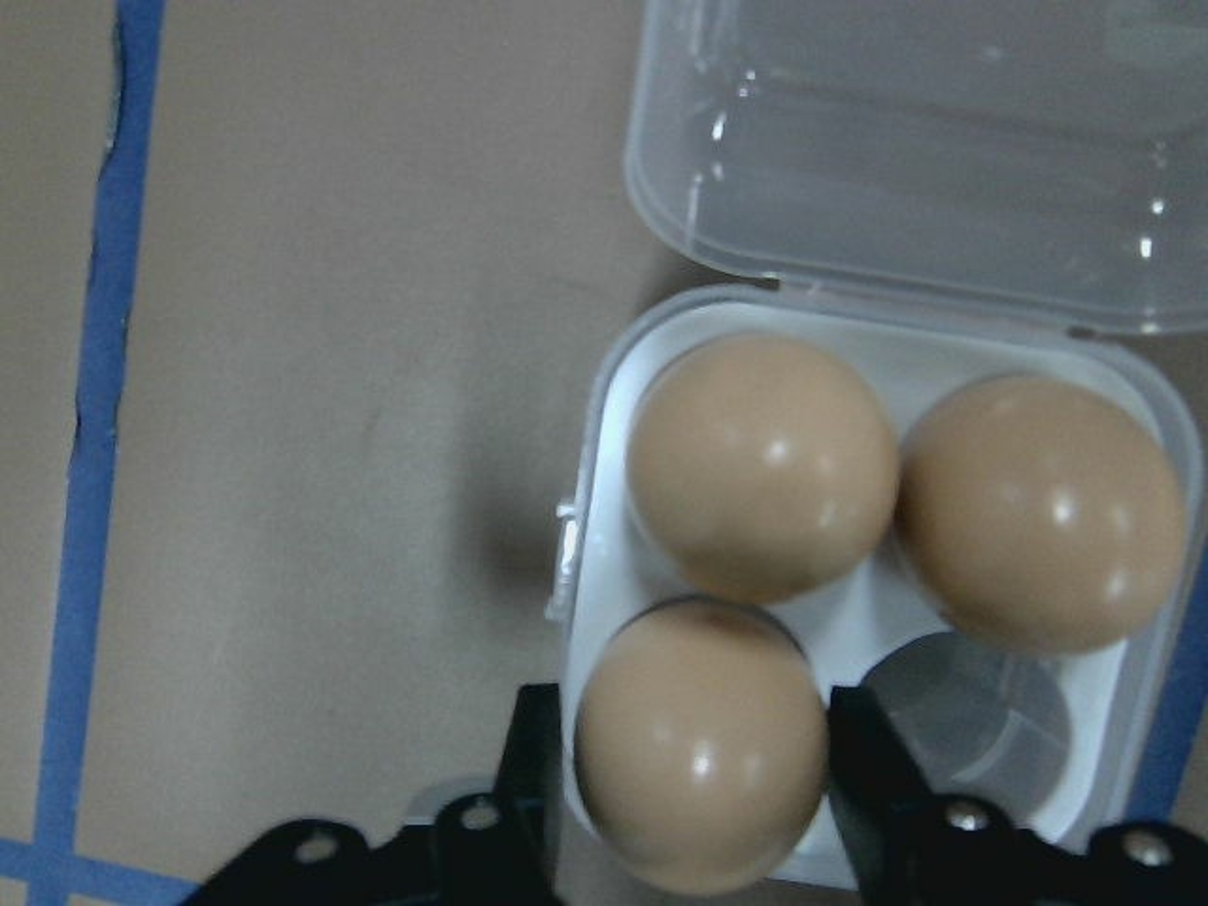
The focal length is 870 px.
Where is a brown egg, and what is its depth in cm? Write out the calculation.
Location: (703, 718)
Opposite edges: (576, 747), (825, 747)
Size in the image = 825 − 576 = 249 px
Real size ≈ 3.7 cm
Distance from the camera = focal length × real size / size in the image = 870 × 3.7 / 249 = 12.9 cm
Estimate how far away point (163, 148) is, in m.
0.180
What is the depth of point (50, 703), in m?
0.197
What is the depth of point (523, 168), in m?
0.177
